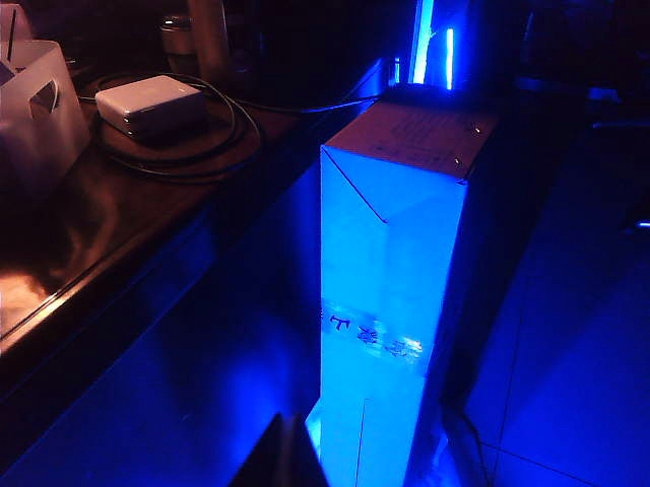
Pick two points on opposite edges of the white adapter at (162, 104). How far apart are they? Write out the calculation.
Physical size ≈ 9.6 cm
Opposite edges: (104, 120), (203, 94)
Apparent size = √((203 - 104)² + (120 - 94)²) = 102 px
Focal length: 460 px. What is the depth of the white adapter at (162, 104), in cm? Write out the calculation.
Distance from the camera = focal length · physical size / apparent size = 460 · 9.6 / 102 = 43.3 cm
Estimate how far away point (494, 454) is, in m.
1.00
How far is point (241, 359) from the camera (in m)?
0.66
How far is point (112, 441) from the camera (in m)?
0.46
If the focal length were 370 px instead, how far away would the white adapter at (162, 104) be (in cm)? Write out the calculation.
Distance from the camera = focal length · physical size / apparent size = 370 · 9.6 / 102 = 34.8 cm
